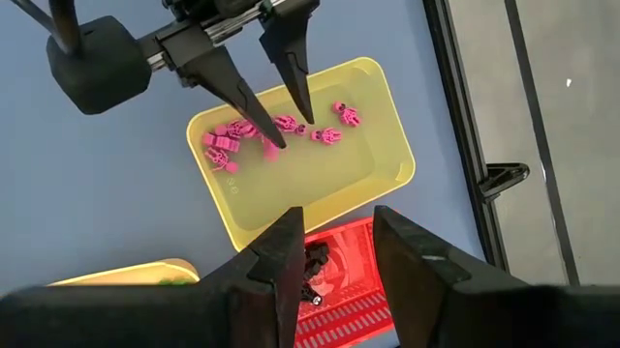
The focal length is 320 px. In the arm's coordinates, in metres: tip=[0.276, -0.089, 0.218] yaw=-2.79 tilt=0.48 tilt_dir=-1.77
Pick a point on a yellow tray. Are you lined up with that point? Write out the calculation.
Yellow tray: pixel (324, 178)
Spot straight below the gripper: (261, 200)
Error right in the picture ≈ 0.068 m
Error up in the picture ≈ 0.024 m
Picture right, in the arm's axes = (cos(yaw), sin(yaw)) = (cos(-2.79), sin(-2.79)) = (-0.939, -0.344)
Picture up, in the arm's axes = (-sin(yaw), cos(yaw)) = (0.344, -0.939)
Move = error right × picture right + error up × picture up = 0.068 × (-0.939, -0.344) + 0.024 × (0.344, -0.939) = (-0.056, -0.046) m
New position = tip + move = (0.276, -0.089) + (-0.056, -0.046) = (0.220, -0.135) m
Distance to move = √((-0.056)² + (-0.046)²) = 0.072 m
Lined up (within 0.02 m)? 0.072 ≥ 0.02, so no
